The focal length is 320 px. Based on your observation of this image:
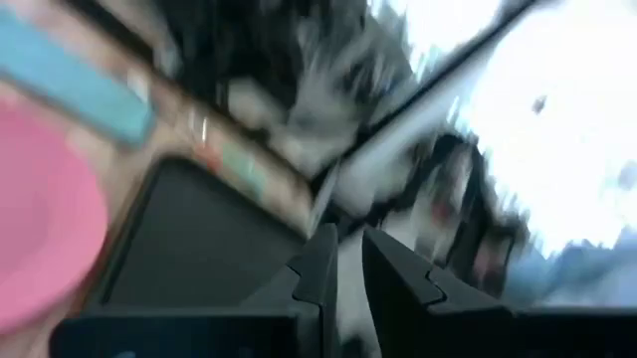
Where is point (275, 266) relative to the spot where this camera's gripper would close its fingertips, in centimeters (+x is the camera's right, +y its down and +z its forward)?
(-8.3, 11.1, 39.7)

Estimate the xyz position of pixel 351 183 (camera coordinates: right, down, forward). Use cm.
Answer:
(8.7, 0.0, 92.5)

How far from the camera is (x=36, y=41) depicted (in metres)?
0.413

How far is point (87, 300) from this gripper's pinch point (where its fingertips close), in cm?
28.6

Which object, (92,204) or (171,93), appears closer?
(92,204)

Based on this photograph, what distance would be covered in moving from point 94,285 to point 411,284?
1.068ft

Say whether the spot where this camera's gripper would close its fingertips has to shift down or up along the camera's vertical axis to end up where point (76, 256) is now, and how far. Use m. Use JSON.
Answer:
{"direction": "down", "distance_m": 0.047}

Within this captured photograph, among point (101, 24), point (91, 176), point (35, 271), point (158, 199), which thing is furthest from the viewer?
point (101, 24)

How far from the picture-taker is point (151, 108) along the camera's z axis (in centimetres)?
51.7

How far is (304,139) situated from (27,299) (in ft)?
2.240

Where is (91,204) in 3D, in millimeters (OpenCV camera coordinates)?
(-242, 22, 336)

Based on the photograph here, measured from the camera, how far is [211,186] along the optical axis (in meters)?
0.509

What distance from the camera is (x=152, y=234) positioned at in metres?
0.371

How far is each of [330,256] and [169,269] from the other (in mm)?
338

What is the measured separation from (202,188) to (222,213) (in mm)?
48

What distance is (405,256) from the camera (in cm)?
8.2

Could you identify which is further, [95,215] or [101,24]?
[101,24]

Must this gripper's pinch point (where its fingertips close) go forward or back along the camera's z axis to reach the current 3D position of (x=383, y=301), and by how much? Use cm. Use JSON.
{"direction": "back", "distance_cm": 2.6}

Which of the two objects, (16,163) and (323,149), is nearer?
(16,163)

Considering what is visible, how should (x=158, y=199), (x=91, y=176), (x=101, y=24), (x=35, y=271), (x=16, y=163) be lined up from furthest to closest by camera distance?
1. (x=101, y=24)
2. (x=158, y=199)
3. (x=91, y=176)
4. (x=16, y=163)
5. (x=35, y=271)

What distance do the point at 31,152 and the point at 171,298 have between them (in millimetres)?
204

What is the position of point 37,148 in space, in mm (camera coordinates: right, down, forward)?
(-292, -36, 328)

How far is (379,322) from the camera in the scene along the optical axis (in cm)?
8.7

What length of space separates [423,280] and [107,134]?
463mm

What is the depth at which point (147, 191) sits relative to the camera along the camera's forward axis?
1.311 ft

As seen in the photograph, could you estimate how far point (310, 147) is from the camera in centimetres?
87.9

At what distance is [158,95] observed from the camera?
55.6 cm
